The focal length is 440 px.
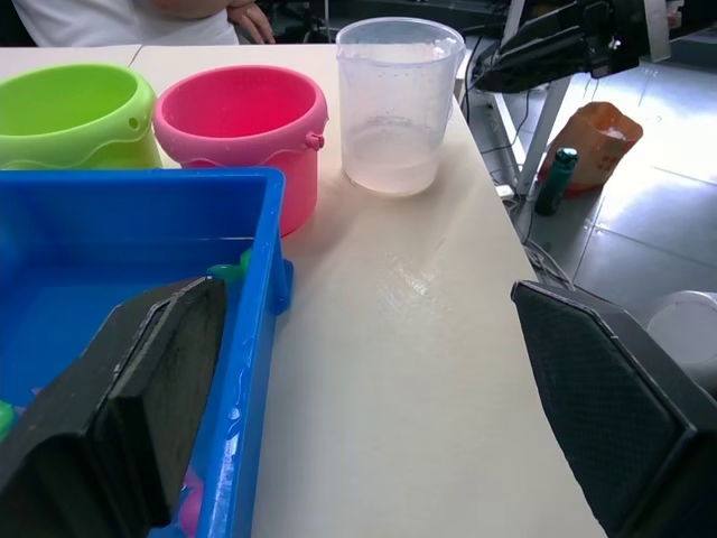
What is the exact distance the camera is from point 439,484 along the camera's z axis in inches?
8.63

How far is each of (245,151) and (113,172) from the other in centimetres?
8.4

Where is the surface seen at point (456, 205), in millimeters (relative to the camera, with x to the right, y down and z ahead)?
(86, -53, 384)

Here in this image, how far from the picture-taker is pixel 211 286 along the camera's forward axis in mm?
87

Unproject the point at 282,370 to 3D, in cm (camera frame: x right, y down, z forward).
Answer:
(-4.5, 6.3, 26.5)

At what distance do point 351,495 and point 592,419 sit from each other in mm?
176

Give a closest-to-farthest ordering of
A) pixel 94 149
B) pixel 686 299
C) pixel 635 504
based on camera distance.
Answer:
pixel 635 504, pixel 94 149, pixel 686 299

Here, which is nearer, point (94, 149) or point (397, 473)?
point (397, 473)

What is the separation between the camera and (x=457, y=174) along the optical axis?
0.418 m

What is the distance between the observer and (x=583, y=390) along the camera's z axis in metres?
0.071

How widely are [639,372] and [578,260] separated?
4.574 ft

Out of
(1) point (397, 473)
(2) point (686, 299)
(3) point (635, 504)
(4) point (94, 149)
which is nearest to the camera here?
(3) point (635, 504)

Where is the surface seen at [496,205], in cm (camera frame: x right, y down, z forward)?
(12.1, -5.3, 38.5)

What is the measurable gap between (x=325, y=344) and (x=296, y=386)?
3.3 centimetres

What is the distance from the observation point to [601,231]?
4.578 ft

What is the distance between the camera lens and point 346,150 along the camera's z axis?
392 millimetres

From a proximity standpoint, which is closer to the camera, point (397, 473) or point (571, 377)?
point (571, 377)

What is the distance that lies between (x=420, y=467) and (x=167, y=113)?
278 millimetres

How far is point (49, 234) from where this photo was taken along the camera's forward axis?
0.963ft

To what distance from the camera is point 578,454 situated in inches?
2.82

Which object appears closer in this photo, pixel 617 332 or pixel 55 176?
pixel 617 332

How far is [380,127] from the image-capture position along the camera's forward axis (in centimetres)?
35.0

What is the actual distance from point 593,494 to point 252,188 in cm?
24.0
